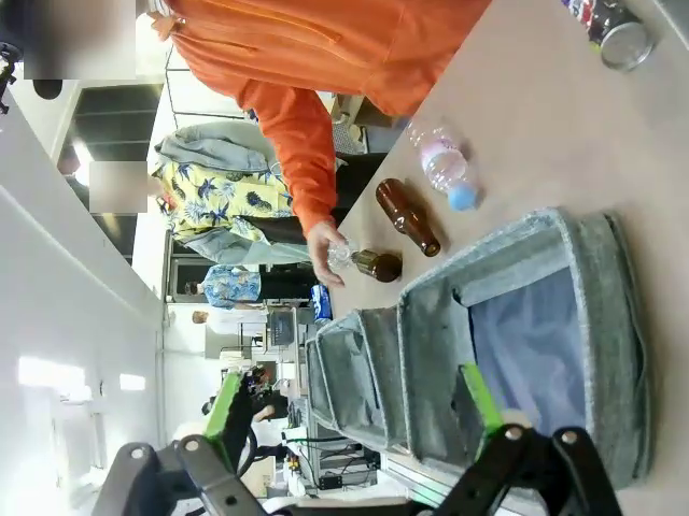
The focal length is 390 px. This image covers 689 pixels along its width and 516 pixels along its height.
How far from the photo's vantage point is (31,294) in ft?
6.817

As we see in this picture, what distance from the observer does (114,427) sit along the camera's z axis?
10.175ft

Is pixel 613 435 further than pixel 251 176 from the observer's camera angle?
No

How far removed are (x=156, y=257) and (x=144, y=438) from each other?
249.9 centimetres

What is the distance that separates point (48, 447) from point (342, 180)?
2.659 m

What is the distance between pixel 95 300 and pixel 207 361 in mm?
2153

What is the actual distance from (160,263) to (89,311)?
2.109 metres

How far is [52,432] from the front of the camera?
6.593ft

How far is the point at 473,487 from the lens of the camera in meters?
0.075

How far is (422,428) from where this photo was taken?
1.449 ft

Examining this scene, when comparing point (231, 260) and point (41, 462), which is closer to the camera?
point (231, 260)

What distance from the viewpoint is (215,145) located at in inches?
46.93

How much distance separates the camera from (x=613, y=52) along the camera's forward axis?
205 millimetres

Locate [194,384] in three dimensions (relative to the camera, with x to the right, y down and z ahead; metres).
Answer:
(-2.066, 1.637, 4.881)

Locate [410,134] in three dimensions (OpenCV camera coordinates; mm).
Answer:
(113, -224, 633)

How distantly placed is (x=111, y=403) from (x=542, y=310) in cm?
398.6

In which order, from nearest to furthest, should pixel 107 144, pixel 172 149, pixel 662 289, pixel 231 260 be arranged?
pixel 662 289 < pixel 172 149 < pixel 231 260 < pixel 107 144

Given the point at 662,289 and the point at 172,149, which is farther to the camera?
the point at 172,149

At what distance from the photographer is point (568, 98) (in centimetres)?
29.6

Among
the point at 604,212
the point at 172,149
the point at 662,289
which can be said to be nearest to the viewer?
the point at 662,289

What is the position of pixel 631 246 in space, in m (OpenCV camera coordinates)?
(0.223, -0.015, 0.243)

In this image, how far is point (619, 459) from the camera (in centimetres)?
19.1

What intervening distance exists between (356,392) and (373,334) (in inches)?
12.19
